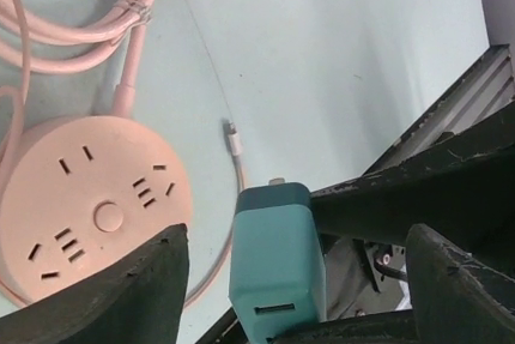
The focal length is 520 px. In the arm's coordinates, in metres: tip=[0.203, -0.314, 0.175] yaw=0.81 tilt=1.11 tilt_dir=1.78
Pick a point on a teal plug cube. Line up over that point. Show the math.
Teal plug cube: at (278, 270)
Spot straight below the gripper: (239, 230)
Offset right in the picture: about 0.000 m
Offset up in the picture: about -0.011 m
Picture right, in the arm's axes = (cos(yaw), sin(yaw)) = (cos(0.81), sin(0.81)) = (0.689, 0.724)
Picture up, in the arm's axes = (-sin(yaw), cos(yaw)) = (-0.724, 0.689)
Move = offset right * picture right + offset up * picture up = 0.000 * (0.689, 0.724) + (-0.011) * (-0.724, 0.689) = (0.008, -0.008) m
Target = tip + move = (0.203, -0.314) + (0.008, -0.008) = (0.211, -0.322) m
Distance to move = sqrt(0.008^2 + (-0.008)^2) = 0.011 m
Lined up to begin with (within 0.02 m)? 0.011 < 0.02, so yes
